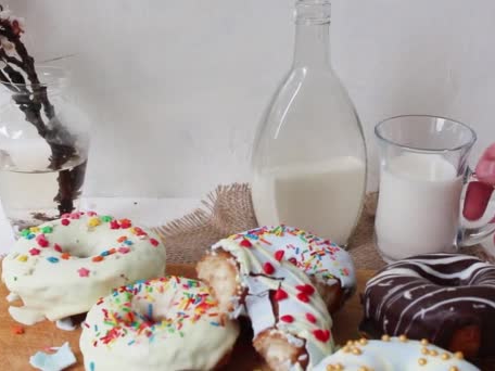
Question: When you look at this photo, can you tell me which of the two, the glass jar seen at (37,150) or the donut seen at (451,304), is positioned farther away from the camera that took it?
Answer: the glass jar

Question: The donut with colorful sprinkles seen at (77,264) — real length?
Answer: 9.4 cm

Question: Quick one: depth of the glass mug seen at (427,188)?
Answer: 66.1 cm

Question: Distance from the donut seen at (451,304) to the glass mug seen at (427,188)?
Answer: 11.0 cm

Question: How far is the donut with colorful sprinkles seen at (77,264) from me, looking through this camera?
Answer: 61.9 cm

